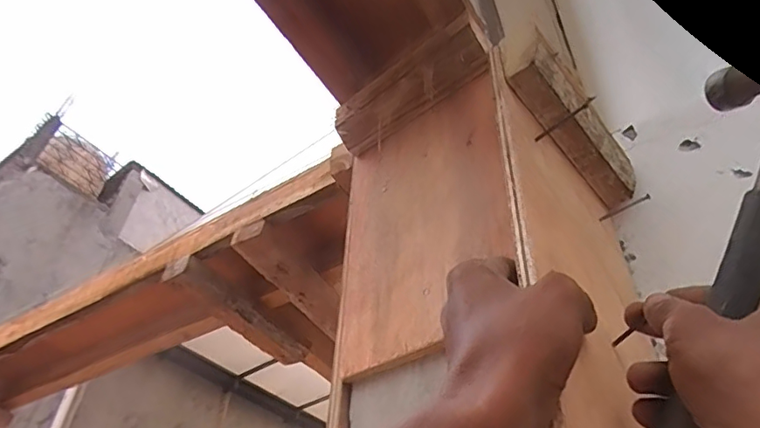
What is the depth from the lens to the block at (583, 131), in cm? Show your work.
Edges: (511, 42), (633, 193)
Physical size parallel to the image plane ~ 16.9 cm
Size in the image = sqrt((633 - 511)**2 + (193 - 42)**2) = 194 px
Focal length ~ 530 px
Distance = focal length * physical size / size in the image = 530 * 16.9 / 194 = 46.2 cm
